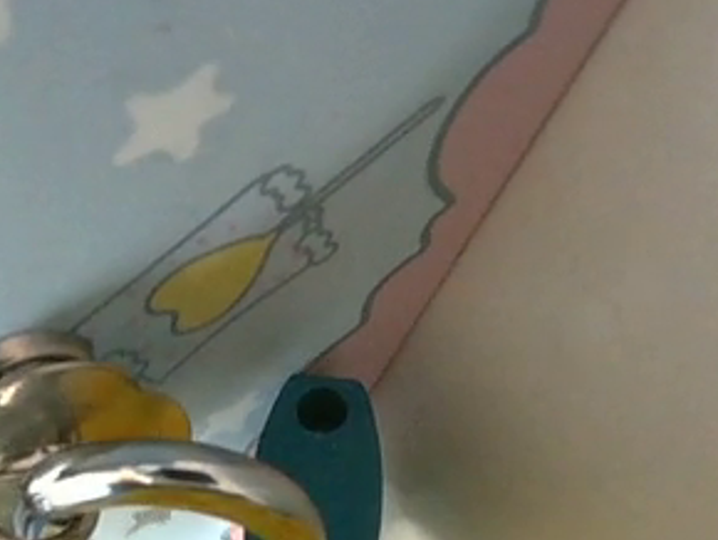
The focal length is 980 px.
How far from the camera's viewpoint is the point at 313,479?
3.47 inches

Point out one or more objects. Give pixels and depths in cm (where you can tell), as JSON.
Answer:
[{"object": "small teal padlock", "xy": [320, 464], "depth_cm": 8.9}, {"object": "metal hasp", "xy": [1, 427], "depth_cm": 7.2}, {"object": "pale blue cartoon tin", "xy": [13, 6]}]

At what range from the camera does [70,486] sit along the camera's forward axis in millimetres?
70

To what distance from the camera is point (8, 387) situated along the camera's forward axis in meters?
0.07

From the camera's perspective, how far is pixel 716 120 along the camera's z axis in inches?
2.79

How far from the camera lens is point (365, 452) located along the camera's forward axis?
0.09 m

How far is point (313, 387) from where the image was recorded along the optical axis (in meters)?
0.09
